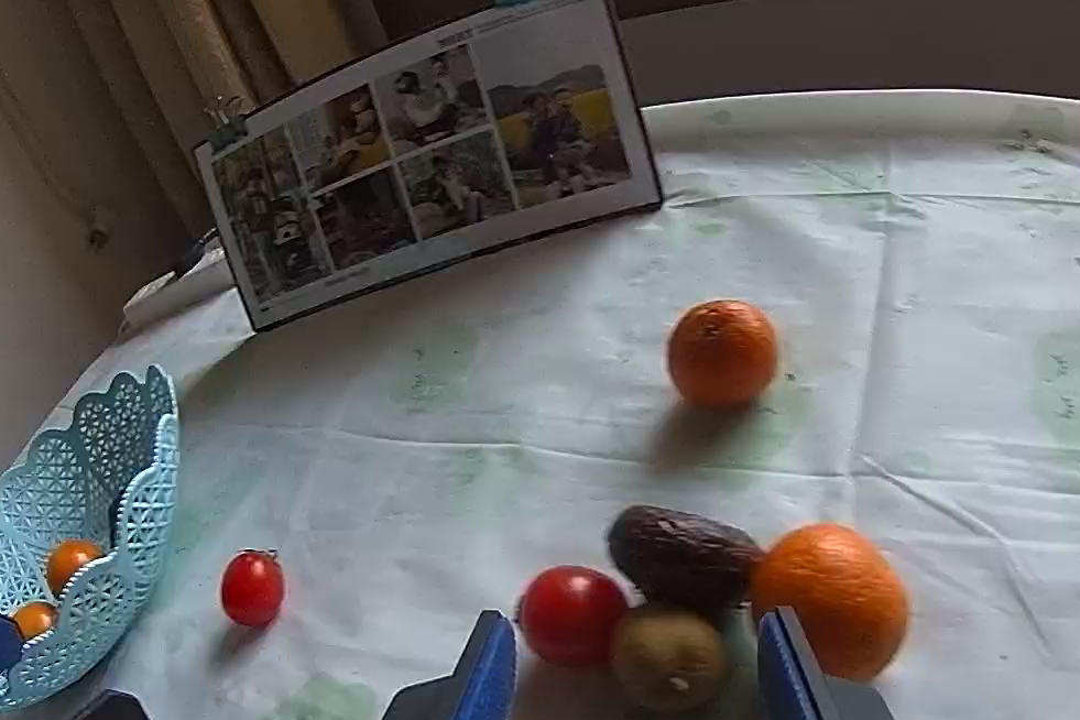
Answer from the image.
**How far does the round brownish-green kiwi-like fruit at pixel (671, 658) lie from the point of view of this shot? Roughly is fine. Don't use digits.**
Fifteen centimetres

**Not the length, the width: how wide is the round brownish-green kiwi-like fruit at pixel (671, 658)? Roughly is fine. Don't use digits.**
Three centimetres

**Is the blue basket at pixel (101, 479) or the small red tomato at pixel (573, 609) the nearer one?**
The small red tomato

